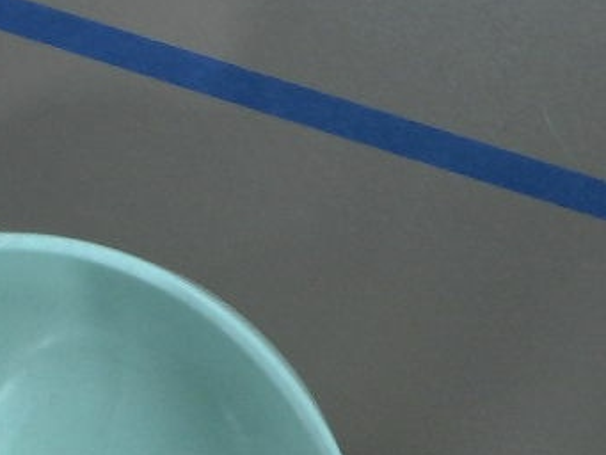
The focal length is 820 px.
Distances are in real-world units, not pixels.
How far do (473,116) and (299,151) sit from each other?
0.048 meters

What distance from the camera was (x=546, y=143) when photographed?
0.218 m

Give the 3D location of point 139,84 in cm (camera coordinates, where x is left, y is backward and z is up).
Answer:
(4.4, -21.9, 3.9)

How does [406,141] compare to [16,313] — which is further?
[406,141]

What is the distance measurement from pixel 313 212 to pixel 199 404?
57mm

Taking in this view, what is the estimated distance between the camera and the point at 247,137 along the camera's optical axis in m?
0.219

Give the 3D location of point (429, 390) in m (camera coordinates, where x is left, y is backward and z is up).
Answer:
(-0.033, -0.223, -0.043)

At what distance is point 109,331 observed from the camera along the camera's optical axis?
20.2cm

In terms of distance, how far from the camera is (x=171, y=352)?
0.202m

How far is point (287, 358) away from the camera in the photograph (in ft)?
0.731

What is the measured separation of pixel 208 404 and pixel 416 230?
0.070 meters

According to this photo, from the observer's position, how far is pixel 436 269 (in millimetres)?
221

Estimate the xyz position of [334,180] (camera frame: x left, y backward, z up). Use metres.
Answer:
(-0.009, -0.220, 0.013)

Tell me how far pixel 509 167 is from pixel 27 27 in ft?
0.444

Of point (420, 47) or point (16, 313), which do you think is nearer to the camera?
point (16, 313)

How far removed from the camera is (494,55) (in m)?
0.217

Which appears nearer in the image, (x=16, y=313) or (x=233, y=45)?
(x=16, y=313)

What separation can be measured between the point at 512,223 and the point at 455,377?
0.143 feet

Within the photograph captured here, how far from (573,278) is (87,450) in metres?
0.132

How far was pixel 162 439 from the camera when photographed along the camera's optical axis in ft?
0.682

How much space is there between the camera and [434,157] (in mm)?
219
